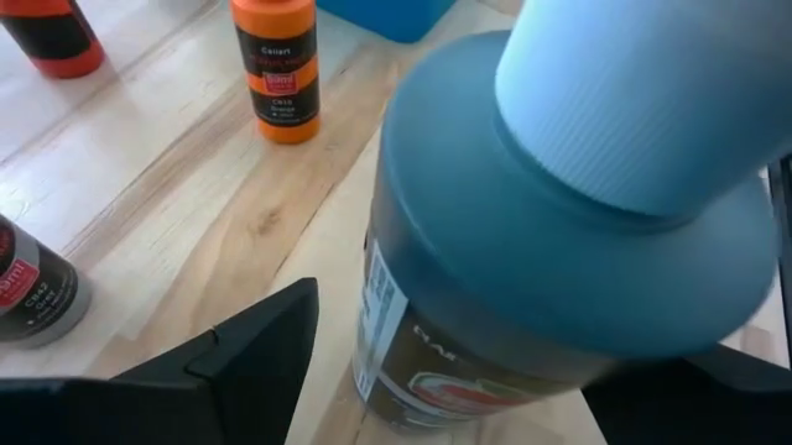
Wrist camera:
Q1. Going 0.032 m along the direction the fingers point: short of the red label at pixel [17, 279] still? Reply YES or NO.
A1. NO

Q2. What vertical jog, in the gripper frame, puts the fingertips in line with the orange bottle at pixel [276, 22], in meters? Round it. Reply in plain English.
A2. Move the gripper 0.08 m up.

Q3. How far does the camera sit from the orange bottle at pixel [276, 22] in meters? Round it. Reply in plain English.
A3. Close to 0.15 m.

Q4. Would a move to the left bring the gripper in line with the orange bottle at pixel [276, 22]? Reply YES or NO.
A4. YES

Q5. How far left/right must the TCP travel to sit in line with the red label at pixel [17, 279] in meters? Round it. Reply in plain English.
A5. Just about 0.13 m to the left.

